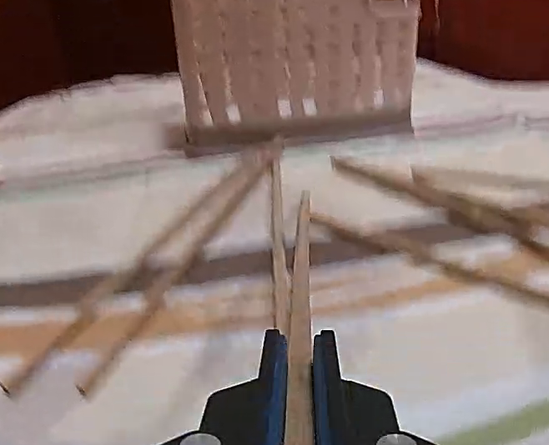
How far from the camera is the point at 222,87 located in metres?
0.357

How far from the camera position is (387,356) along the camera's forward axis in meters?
0.212

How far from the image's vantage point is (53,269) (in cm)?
27.3

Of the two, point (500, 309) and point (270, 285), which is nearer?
point (500, 309)

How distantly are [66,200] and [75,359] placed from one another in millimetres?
156

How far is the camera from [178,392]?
20.0cm

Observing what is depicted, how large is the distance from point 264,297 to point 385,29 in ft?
0.737

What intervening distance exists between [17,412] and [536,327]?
237 mm

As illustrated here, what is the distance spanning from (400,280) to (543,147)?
215 millimetres

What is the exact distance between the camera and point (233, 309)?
9.56 inches

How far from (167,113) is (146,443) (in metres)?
0.353

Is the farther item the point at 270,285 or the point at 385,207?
the point at 385,207

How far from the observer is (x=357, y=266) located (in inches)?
10.47

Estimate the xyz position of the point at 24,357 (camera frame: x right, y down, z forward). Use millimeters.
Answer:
(-118, 63, 217)

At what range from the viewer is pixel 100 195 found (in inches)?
13.51

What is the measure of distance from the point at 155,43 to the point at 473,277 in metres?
0.840

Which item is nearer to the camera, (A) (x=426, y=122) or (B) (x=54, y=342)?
(B) (x=54, y=342)

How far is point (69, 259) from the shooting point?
0.926 ft

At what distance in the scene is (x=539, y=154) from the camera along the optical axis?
14.40 inches

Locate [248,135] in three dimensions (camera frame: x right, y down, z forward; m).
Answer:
(-0.020, -0.065, 0.380)

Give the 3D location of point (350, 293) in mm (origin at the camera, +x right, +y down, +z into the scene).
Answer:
(37, 35, 248)

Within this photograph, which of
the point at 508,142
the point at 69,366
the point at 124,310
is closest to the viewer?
the point at 69,366

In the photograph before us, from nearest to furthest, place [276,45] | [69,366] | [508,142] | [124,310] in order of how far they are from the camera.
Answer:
[69,366], [124,310], [276,45], [508,142]
